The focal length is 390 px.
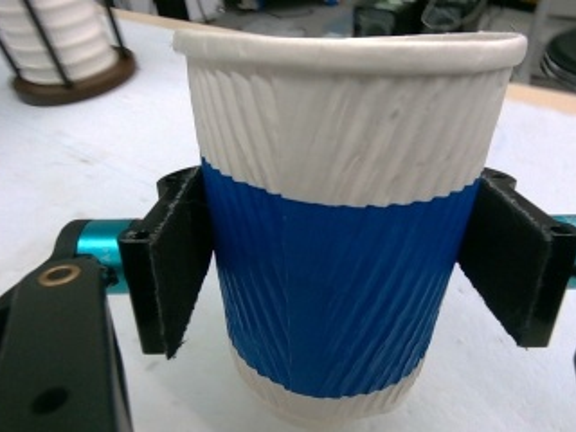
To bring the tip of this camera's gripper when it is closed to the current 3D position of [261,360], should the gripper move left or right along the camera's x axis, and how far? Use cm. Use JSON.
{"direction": "left", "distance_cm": 1.9}

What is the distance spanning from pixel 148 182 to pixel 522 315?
0.214 m

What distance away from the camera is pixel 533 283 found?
73 millimetres

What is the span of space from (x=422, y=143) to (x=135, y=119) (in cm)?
28.3

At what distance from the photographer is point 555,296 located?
2.81 inches

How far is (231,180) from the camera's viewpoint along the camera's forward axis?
0.245ft

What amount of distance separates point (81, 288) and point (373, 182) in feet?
0.166

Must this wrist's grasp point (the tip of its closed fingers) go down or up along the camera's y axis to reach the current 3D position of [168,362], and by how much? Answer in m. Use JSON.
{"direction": "down", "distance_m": 0.051}

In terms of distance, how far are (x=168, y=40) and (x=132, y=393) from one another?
387 millimetres

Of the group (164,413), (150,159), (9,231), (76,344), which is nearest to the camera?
(76,344)

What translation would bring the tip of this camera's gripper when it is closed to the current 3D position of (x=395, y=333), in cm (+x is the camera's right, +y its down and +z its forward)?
(1.1, 1.9, -2.8)

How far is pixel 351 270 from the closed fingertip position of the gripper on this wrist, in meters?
0.039

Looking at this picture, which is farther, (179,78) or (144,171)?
(179,78)

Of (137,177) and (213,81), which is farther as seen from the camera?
(137,177)

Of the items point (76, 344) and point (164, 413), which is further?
point (164, 413)

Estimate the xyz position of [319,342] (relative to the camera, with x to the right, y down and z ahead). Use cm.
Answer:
(0.7, 2.7, 8.2)

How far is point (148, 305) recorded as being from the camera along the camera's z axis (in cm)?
7.4

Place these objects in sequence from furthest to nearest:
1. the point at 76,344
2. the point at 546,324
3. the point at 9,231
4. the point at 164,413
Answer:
the point at 9,231 > the point at 164,413 > the point at 546,324 > the point at 76,344

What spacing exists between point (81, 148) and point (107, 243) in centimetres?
22.9

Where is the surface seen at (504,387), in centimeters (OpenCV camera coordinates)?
(7.7, 6.1, 13.5)

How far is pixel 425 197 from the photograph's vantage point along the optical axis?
6.8cm

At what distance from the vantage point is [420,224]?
7.1cm

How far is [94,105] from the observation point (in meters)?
0.325

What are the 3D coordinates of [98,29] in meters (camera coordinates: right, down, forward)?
(-0.160, -0.158, 0.334)

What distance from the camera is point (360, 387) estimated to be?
0.090 metres

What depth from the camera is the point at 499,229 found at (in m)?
0.084

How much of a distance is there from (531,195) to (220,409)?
0.606 ft
